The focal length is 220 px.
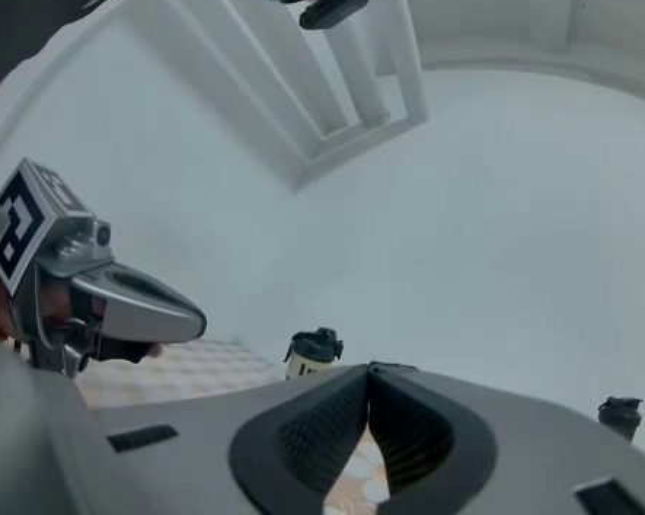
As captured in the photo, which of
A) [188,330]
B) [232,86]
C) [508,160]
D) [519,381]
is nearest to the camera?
[188,330]

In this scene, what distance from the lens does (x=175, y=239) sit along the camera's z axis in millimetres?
669

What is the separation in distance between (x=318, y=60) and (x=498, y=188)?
3.108 feet

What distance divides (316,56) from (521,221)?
106.9 cm

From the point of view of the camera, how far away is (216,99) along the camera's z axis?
686mm

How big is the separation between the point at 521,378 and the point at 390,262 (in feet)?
1.641

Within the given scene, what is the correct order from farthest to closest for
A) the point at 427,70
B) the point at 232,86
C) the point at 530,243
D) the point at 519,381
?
1. the point at 427,70
2. the point at 232,86
3. the point at 530,243
4. the point at 519,381

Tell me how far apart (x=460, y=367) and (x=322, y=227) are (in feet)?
2.210

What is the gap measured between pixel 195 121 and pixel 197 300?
0.606 m

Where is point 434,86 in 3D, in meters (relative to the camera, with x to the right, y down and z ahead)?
(0.555, -0.929, 0.894)

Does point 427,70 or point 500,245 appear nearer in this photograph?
point 500,245

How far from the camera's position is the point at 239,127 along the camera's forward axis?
0.778 m

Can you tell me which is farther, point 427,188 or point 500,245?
point 427,188

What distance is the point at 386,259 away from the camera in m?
0.679

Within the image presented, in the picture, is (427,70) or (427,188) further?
(427,70)

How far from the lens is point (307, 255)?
852mm

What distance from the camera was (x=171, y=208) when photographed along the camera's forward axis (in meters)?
0.646

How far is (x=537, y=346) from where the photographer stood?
36.7 cm

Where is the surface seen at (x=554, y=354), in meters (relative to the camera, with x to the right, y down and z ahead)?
(0.566, 0.254, 0.337)

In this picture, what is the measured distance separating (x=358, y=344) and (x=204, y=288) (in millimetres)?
562

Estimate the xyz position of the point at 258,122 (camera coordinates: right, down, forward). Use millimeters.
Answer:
(-282, -550, 836)

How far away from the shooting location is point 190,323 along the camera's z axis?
0.167m

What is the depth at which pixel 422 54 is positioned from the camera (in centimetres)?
104.7
